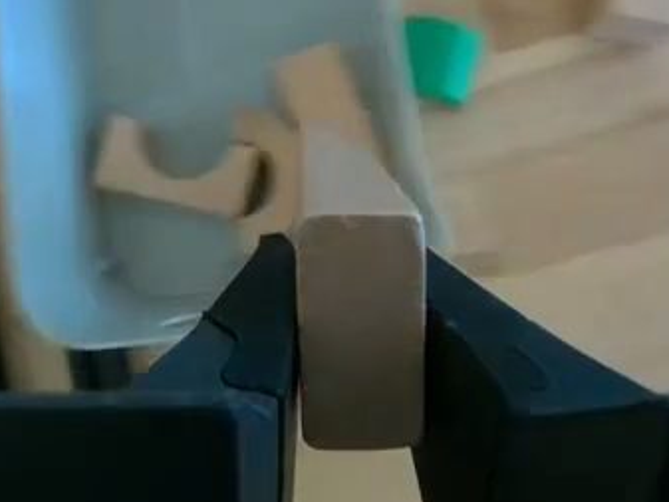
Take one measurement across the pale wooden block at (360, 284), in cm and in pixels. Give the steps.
Real span ≈ 1.6 cm
Edges: (296, 284), (425, 284)
Span in the image = 425 - 296 = 129 px
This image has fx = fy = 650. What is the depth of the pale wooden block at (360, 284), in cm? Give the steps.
Depth = focal length · real span / span in the image = 650 · 1.6 / 129 = 8.1 cm
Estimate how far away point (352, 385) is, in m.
0.078
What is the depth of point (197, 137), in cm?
27.4
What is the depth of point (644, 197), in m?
0.273
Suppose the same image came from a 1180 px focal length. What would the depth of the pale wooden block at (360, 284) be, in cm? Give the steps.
Depth = focal length · real span / span in the image = 1180 · 1.6 / 129 = 14.6 cm
